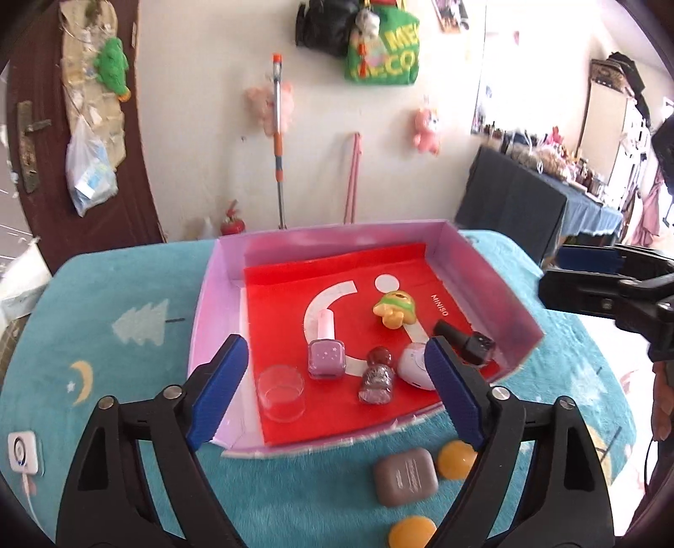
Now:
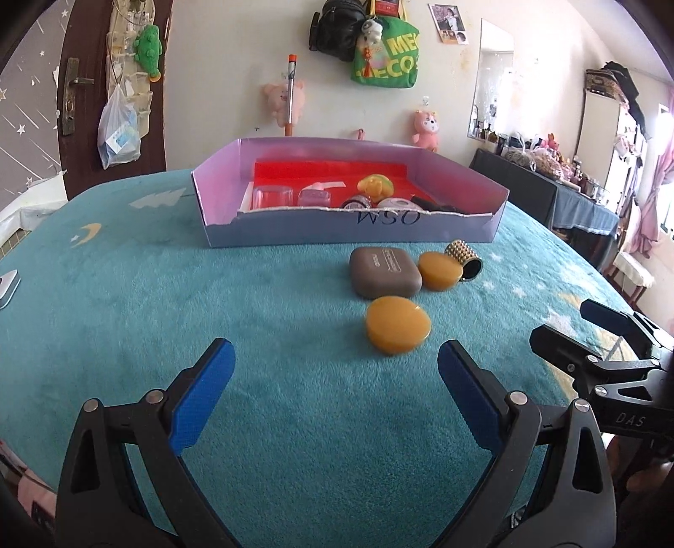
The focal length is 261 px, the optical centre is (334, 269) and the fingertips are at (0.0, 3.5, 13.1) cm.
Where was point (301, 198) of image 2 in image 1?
[312, 358]
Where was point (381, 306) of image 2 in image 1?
[402, 531]
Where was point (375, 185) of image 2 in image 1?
[395, 319]
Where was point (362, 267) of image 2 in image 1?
[387, 488]
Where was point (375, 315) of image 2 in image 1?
[396, 538]
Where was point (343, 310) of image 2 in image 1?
[369, 518]
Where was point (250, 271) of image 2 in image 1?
[280, 483]
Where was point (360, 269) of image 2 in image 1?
[385, 491]
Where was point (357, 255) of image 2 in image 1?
[382, 471]
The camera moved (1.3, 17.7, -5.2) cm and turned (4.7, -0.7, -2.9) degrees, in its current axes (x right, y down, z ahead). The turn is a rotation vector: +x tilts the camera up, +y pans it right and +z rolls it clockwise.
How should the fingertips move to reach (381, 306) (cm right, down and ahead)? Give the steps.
Same point in image 1: (402, 531)
Lens distortion: too large to triangulate
Estimated depth ≈ 14.4 cm
Right of the camera = (x - centre x) × depth / focal length = (381 - 334) × 14.4 / 261 = 2.6 cm
Down from the camera = (y - centre y) × depth / focal length = (306 - 269) × 14.4 / 261 = 2.0 cm
From the fingertips = (right, down, depth) - fingertips = (2.6, 2.0, 14.4) - (0.0, 3.5, 13.1) = (2.6, -1.5, 1.3) cm
Is that point where the fingertips would close? no
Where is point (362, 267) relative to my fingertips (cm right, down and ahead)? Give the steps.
Same point in image 1: (387, 488)
Lens distortion: too large to triangulate
Estimated depth ≈ 17.5 cm
Right of the camera = (x - centre x) × depth / focal length = (362 - 334) × 17.5 / 261 = 1.9 cm
Down from the camera = (y - centre y) × depth / focal length = (267 - 269) × 17.5 / 261 = -0.1 cm
From the fingertips = (right, down, depth) - fingertips = (1.9, -0.1, 17.5) - (0.0, 3.5, 13.1) = (1.9, -3.6, 4.4) cm
Is that point where the fingertips would close? no
